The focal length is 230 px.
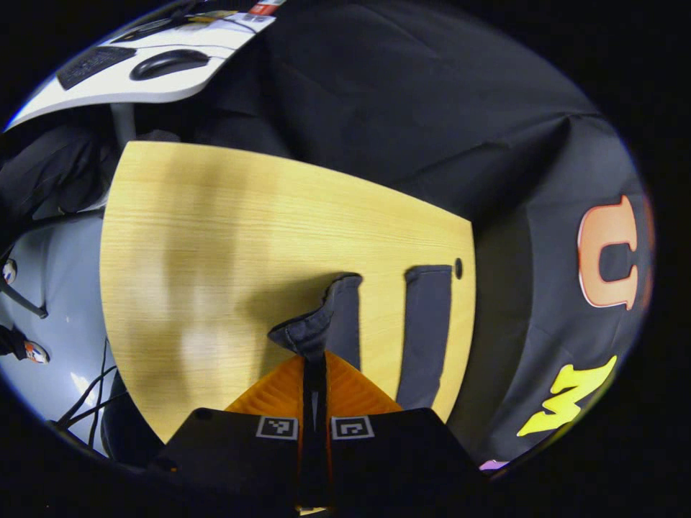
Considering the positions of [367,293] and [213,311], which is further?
[367,293]

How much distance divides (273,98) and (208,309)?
31.63 inches

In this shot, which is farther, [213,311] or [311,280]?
[311,280]

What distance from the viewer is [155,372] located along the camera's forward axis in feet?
0.412

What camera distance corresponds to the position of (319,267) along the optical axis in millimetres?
249

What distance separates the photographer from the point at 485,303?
513 mm

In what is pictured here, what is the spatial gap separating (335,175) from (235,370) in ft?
0.911

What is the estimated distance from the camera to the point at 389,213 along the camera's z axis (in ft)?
1.101

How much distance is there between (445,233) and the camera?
0.458m

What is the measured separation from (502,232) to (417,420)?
566mm

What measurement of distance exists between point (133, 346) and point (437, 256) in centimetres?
48.0

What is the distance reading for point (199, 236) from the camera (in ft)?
0.555

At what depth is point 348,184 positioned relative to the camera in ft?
0.945

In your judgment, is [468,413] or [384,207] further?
[468,413]

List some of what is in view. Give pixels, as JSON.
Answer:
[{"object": "bunched cuff", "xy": [309, 334]}, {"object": "white desk", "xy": [133, 72]}, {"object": "grey floor", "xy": [68, 302]}]

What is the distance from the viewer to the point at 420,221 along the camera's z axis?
0.394m

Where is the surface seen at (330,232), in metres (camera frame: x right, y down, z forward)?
(-0.017, -0.034, 0.262)

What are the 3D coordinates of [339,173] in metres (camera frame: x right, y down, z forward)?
(-0.006, -0.126, 0.281)
